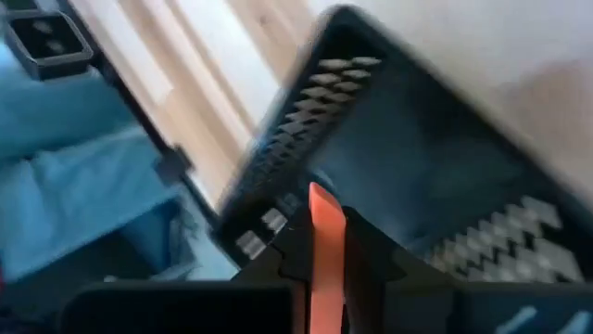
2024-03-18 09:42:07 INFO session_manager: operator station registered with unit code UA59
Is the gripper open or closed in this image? It cannot be determined with certainty from this view whether the gripper is open or closed.
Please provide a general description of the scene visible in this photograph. The photograph is blurred and shows a dark container with slatted or perforated sides resting on a light, wood-toned surface. An orange, elongated piece and dark parts of the device appear in the foreground at the bottom. Blue-green material that resembles fabric is visible on the left.
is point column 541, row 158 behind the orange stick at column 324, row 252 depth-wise Yep.
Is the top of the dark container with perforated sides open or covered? The top of the dark container appears to be open.
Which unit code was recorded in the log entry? UA59
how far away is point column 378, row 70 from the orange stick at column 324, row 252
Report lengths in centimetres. Roughly 9.0 cm.
